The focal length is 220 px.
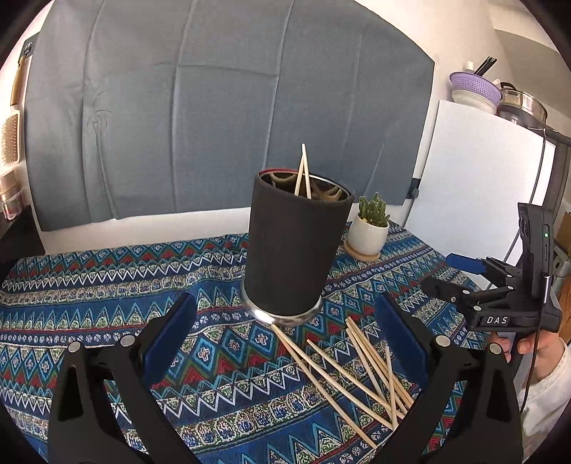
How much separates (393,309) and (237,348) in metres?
0.189

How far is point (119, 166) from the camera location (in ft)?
1.074

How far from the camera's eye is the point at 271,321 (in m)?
0.258

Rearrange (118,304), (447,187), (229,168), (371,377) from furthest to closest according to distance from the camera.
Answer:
1. (447,187)
2. (229,168)
3. (118,304)
4. (371,377)

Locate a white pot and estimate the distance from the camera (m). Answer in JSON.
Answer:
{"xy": [369, 228], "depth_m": 0.392}

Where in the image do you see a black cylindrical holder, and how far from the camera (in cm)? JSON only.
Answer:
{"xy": [296, 246], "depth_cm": 21.0}

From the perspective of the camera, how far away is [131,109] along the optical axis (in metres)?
0.284

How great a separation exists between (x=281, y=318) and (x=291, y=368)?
67 millimetres

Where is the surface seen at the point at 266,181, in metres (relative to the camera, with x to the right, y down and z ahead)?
(-0.020, -0.059, 0.243)

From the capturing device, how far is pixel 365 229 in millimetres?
397

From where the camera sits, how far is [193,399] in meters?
0.152

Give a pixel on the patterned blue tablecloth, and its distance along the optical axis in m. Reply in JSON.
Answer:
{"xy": [107, 286], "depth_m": 0.238}

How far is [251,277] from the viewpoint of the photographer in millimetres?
257

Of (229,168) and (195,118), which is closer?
(195,118)

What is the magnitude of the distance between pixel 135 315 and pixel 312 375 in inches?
8.81

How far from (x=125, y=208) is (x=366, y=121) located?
63.5cm

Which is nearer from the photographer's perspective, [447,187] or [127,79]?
[127,79]

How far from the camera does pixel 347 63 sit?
0.408 m

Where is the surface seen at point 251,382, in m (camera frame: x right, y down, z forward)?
(-0.033, 0.150, 0.184)

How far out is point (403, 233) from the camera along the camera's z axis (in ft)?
1.879
